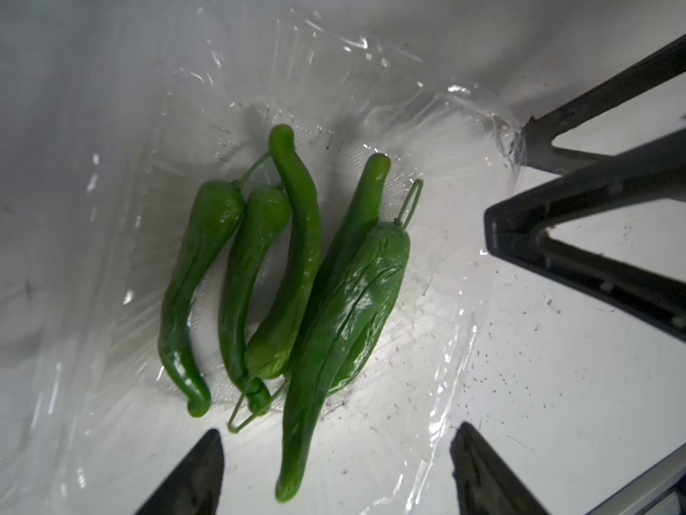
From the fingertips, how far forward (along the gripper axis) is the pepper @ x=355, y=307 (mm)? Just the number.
48
